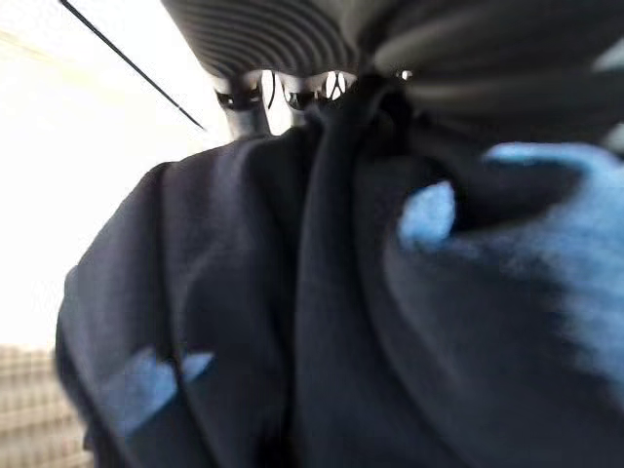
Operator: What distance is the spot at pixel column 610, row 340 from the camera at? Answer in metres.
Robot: 0.047
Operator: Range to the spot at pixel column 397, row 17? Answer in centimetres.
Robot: 5.3
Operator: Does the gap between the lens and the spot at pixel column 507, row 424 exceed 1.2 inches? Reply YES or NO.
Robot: YES.
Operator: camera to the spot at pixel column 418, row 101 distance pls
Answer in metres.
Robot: 0.062
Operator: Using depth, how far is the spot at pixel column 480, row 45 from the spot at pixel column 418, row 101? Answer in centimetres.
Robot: 1.5
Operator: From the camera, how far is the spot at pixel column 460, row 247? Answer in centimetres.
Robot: 5.4
